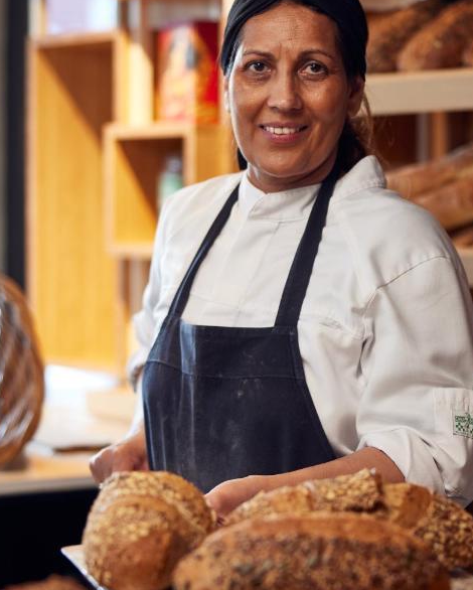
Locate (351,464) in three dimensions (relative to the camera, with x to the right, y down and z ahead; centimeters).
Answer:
(12, 18, 145)

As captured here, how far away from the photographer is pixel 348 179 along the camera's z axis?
67.7 inches

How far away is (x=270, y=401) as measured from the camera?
1.64 m

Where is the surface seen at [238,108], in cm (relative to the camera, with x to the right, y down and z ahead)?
(0, -24, 171)

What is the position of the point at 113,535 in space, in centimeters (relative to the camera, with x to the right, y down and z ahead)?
(-10, 19, 108)

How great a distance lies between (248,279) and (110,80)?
3045 mm

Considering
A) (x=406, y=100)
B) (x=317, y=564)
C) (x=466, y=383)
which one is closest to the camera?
(x=317, y=564)

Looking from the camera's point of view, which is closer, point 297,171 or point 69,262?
point 297,171

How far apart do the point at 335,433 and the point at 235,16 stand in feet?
1.77

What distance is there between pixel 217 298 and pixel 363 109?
0.54m

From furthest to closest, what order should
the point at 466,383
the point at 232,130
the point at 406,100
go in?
the point at 406,100, the point at 232,130, the point at 466,383

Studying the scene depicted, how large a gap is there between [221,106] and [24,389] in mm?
1323

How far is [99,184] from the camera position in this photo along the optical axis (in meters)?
4.65

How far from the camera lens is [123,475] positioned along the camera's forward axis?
1.18 m

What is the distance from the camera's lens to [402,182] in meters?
2.55

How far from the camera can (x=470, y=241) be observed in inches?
97.6

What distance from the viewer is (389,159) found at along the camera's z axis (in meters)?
2.95

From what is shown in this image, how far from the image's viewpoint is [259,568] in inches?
39.2

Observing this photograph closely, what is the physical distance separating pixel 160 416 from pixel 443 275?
43cm

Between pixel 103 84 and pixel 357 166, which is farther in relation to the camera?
pixel 103 84

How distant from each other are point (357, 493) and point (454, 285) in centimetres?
50

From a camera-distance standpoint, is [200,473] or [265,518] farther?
[200,473]

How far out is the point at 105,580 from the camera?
1.08 metres
